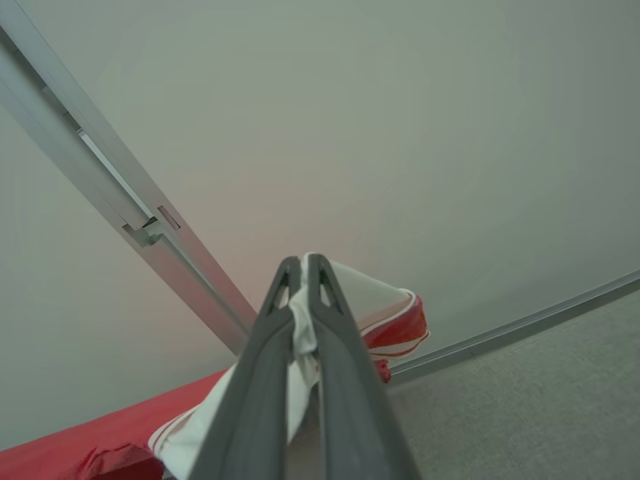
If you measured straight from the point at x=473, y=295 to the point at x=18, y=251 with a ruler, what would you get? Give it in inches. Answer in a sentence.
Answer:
The point at x=473, y=295 and the point at x=18, y=251 are 25.9 inches apart.
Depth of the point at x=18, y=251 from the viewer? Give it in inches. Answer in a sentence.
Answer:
The image puts the point at x=18, y=251 at a depth of 15.8 inches.
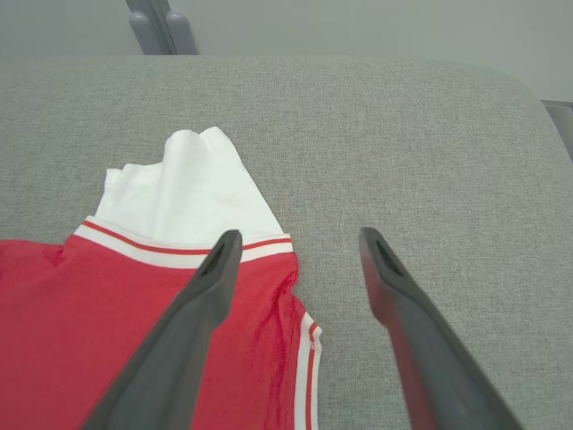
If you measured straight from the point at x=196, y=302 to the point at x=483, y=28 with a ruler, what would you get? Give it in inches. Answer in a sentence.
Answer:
The point at x=196, y=302 and the point at x=483, y=28 are 28.1 inches apart.
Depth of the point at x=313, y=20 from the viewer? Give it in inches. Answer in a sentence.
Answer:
The image puts the point at x=313, y=20 at a depth of 21.1 inches.
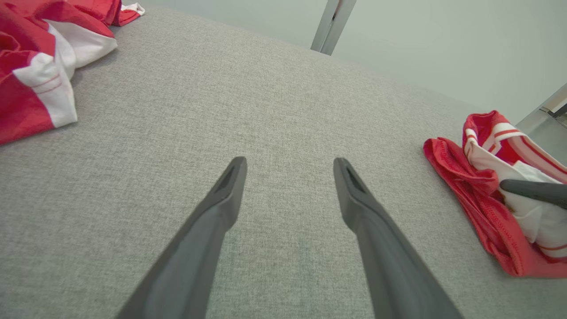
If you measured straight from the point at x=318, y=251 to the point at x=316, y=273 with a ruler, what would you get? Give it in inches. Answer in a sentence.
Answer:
The point at x=318, y=251 and the point at x=316, y=273 are 0.5 inches apart.
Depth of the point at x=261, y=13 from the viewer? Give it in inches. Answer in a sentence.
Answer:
The image puts the point at x=261, y=13 at a depth of 24.9 inches.
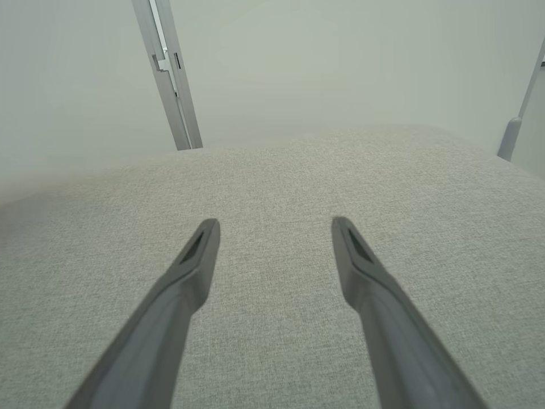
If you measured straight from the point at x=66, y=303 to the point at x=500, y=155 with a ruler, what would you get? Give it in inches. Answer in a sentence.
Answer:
The point at x=66, y=303 and the point at x=500, y=155 are 46.1 inches apart.
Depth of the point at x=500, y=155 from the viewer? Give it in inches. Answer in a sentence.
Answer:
The image puts the point at x=500, y=155 at a depth of 35.9 inches.
